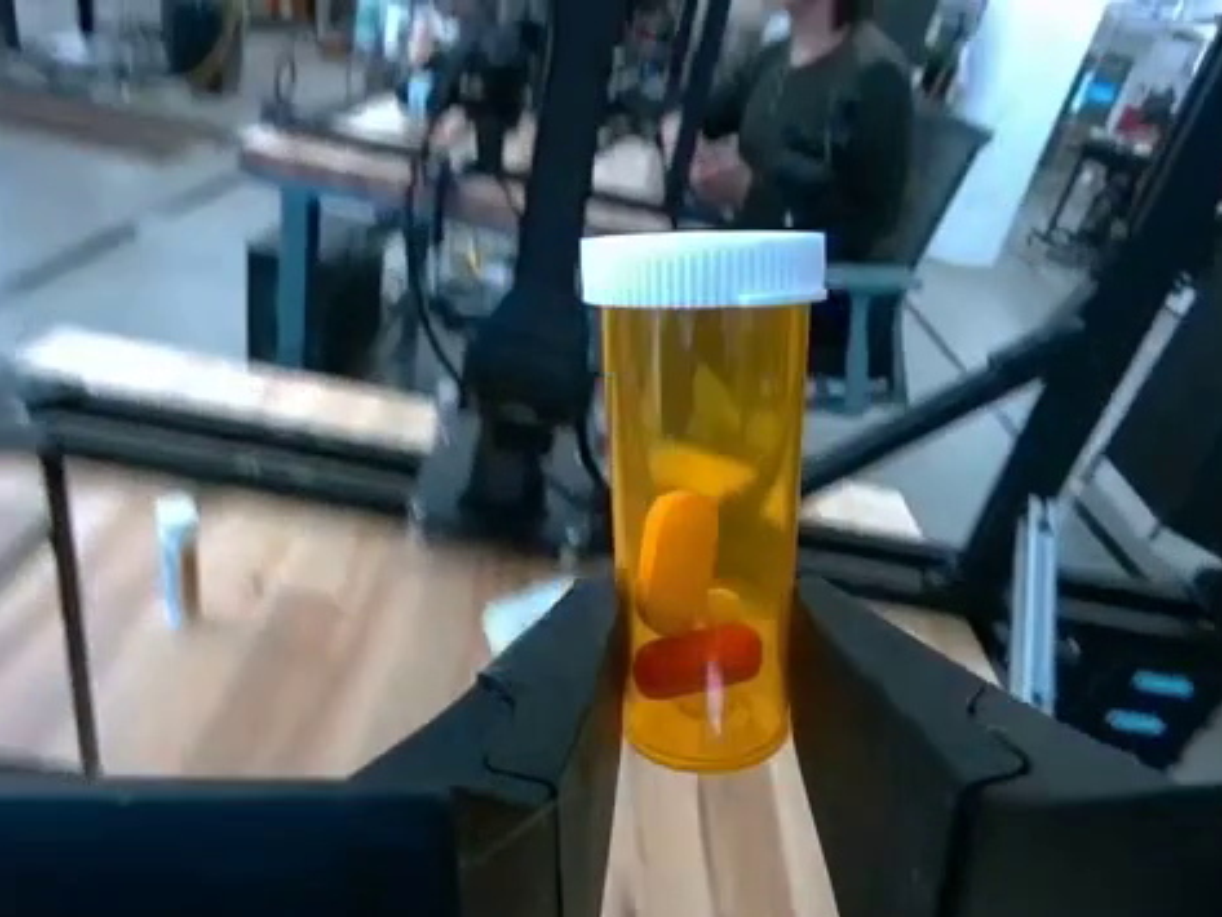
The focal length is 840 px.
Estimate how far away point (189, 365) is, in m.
0.720
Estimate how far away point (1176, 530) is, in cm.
277.0
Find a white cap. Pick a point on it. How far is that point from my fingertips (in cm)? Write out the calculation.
Where the fingertips would meet: pixel (718, 618), depth ~ 11.0 cm
White cap: pixel (654, 269), depth ~ 8.7 cm
Forward = object depth - fingertip depth = 8.7 - 11.0 = -2.3 cm
Right of the fingertips ~ -0.9 cm
Down from the fingertips ~ -4.0 cm
Total distance = sqrt(forward**2 + right**2 + down**2) = sqrt((-2.3)**2 + (-0.9)**2 + (-4.0)**2) = 4.7 cm
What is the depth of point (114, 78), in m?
4.720
